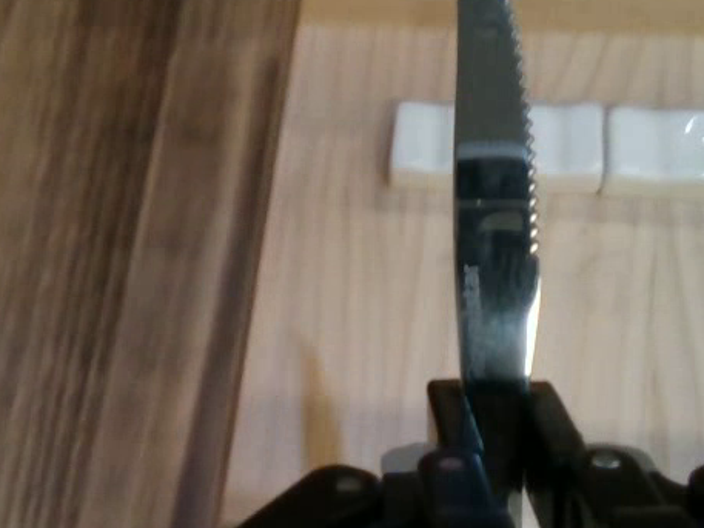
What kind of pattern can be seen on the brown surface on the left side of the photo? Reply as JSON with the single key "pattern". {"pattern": "wood grain"}
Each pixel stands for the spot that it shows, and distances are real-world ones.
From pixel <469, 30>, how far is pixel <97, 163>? 254 mm.
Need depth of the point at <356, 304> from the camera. 473 mm.
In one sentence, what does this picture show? A black robot gripper holds a shiny serrated knife upright in view, above a pale wooden surface with glossy white blocks on it and darker brown wood to the left.
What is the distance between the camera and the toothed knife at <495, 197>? 168 mm.
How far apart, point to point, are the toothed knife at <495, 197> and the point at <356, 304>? 308 mm.
